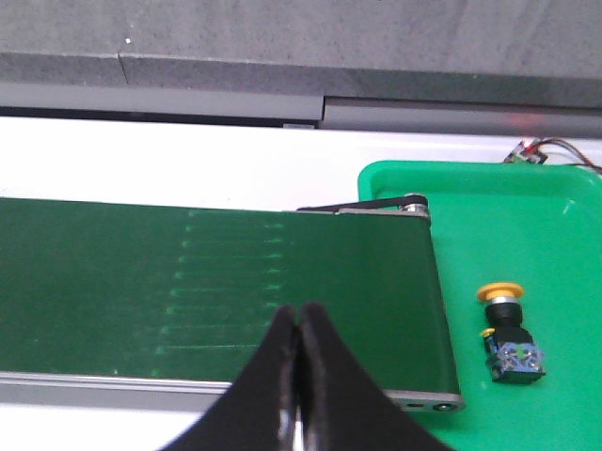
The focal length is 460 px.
Estimate the camera's range to pixel (530, 58). (Unit: centimeters)
=> 51.8
Is pixel (422, 139) at a shallower depth than pixel (245, 231)? Reply YES or NO.
=> NO.
I want the one farther from the camera, pixel (490, 379) or pixel (264, 181).
=> pixel (264, 181)
I'd like the distance from the camera to pixel (525, 241). (Unit: centimeters)
=> 47.4
Could you tell me how far apart pixel (264, 181) and pixel (245, 231) really are (centimeters)?
=> 13.9
Tell me how far it is between pixel (421, 90) and pixel (530, 58). (Unit: centimeters)
=> 12.5
How much distance separates the camera from pixel (421, 90) (centimeters)?
=> 51.7
